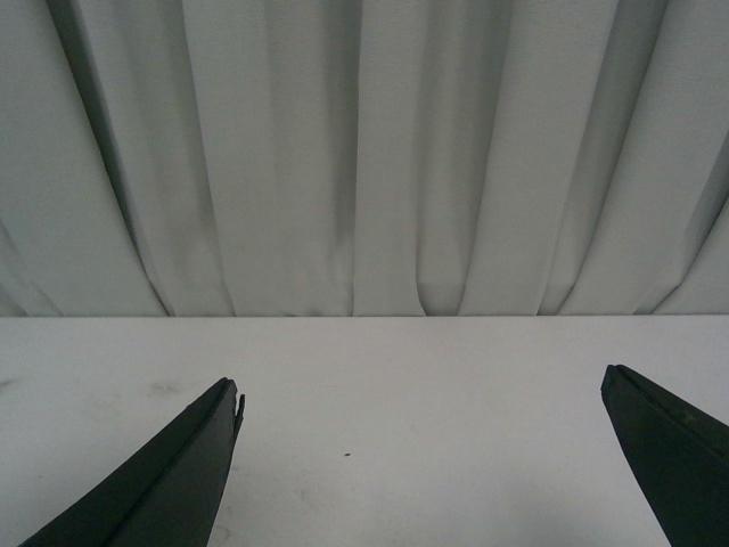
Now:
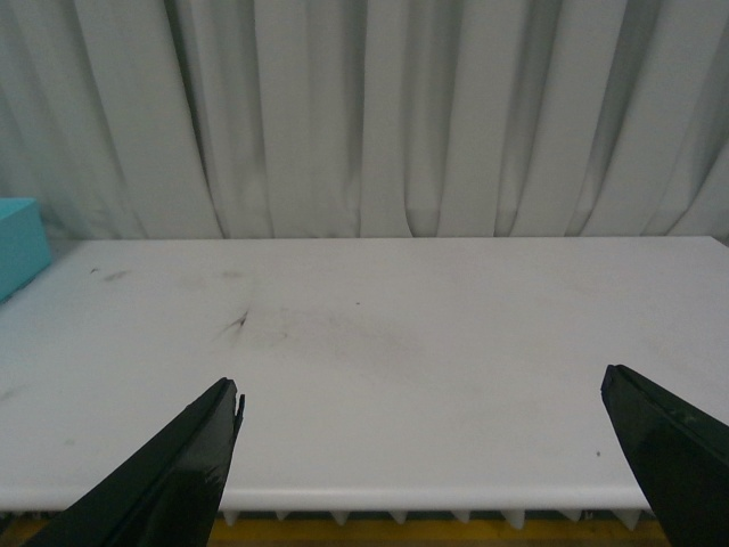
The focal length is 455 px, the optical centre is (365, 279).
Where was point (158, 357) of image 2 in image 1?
[160, 357]
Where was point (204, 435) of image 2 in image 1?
on the gripper
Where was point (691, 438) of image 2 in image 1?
on the gripper
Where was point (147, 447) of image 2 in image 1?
on the gripper
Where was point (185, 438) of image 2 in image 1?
on the gripper
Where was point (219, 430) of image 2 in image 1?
on the gripper
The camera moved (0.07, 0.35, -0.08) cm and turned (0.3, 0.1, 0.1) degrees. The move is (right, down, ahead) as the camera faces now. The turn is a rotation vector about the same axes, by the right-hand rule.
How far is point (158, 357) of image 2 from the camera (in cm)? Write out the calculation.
Same point in image 1: (160, 357)
Lens distortion: small
Without the rotation = (160, 357) rotated by (-0.3, -0.1, -0.1) degrees = (159, 360)
Disparity in y = 360 − 357 = 3 px, too small to triangulate
Depth by eye ≈ 50.5 cm
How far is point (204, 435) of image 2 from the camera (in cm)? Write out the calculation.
Same point in image 1: it moves with the camera, so can't triangulate
Depth by eye ≈ 8.2 cm
